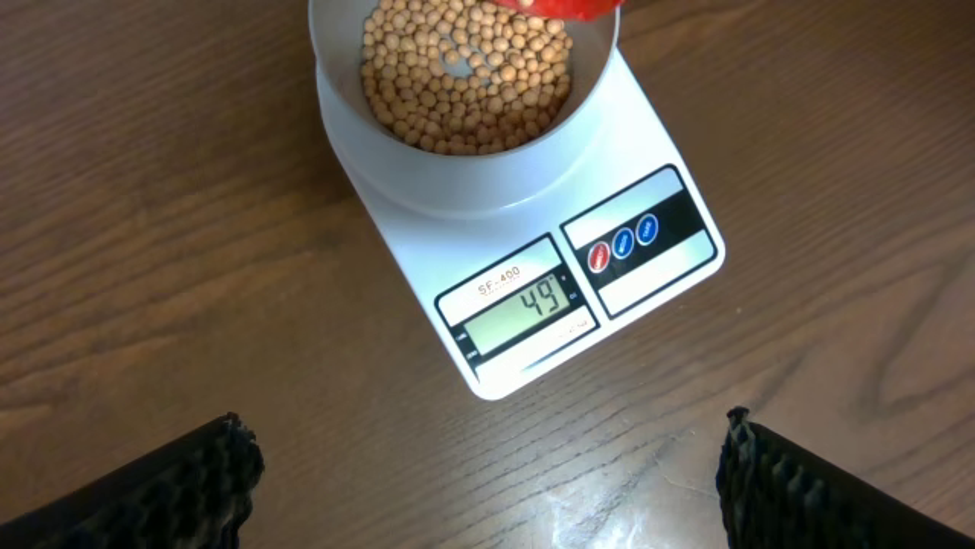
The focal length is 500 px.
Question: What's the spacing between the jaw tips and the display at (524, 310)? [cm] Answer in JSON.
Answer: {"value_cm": 15.6}

